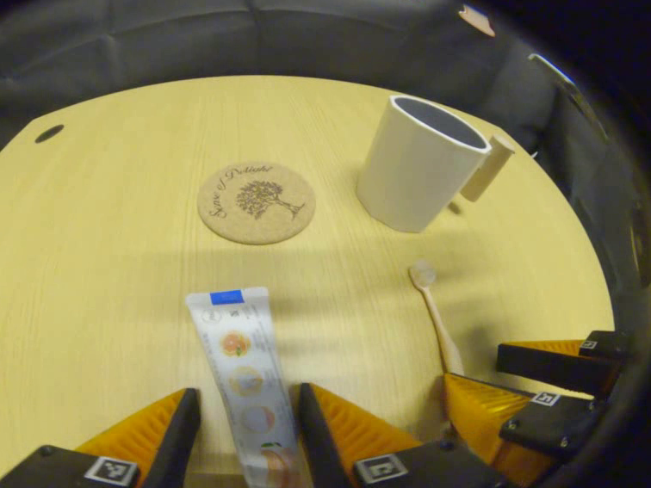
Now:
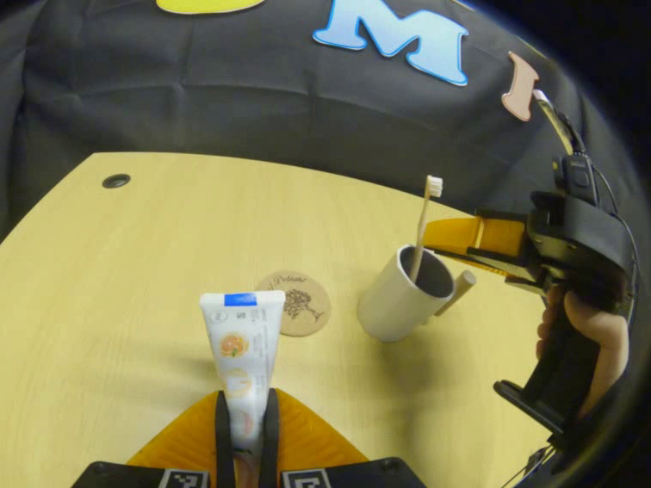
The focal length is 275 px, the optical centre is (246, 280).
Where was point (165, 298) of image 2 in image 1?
[83, 212]
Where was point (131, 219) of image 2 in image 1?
[59, 152]
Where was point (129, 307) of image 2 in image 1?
[42, 234]
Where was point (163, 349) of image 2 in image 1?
[73, 274]
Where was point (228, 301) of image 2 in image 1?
moved
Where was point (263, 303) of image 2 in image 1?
moved
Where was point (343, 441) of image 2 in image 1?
on the gripper
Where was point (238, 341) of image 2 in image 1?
moved
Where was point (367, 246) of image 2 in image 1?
[352, 126]
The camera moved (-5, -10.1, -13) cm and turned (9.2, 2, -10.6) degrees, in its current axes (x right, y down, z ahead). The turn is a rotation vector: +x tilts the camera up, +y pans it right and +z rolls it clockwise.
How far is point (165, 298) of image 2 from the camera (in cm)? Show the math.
Match in image 1: (83, 212)
Lens distortion: too large to triangulate
Depth ≈ 38.2 cm
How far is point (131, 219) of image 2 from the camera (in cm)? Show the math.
Match in image 1: (59, 152)
Lens distortion: too large to triangulate
Depth ≈ 47.9 cm
